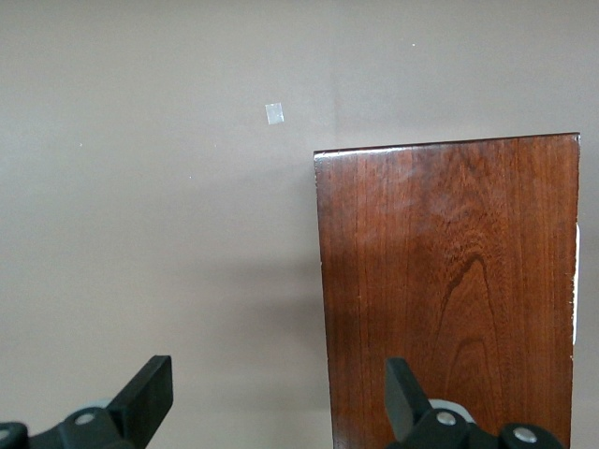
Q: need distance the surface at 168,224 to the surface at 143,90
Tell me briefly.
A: About 0.213 metres.
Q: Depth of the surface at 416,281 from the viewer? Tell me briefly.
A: Roughly 0.367 metres from the viewpoint.
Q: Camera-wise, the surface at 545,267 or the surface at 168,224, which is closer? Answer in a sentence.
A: The closer one is the surface at 545,267.
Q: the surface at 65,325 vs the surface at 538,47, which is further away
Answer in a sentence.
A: The farther one is the surface at 65,325.
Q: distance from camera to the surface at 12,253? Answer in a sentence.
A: I'd estimate 0.609 metres.
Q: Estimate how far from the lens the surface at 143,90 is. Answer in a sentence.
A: I'd say 0.559 metres.
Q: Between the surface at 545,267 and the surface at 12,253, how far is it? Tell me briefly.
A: Estimated: 0.776 metres.
